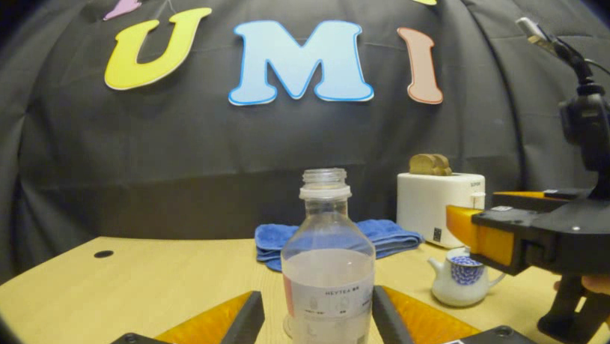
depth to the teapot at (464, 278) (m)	0.22
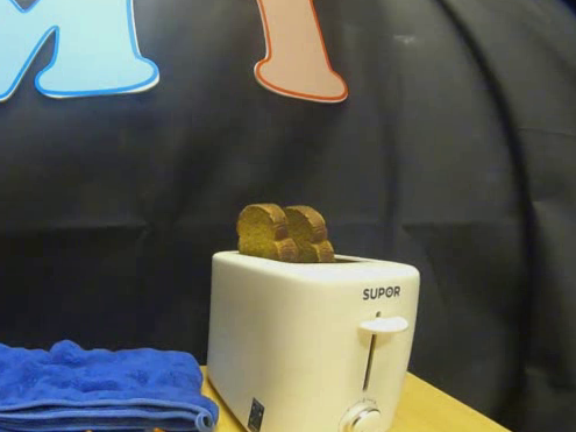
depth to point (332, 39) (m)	0.58
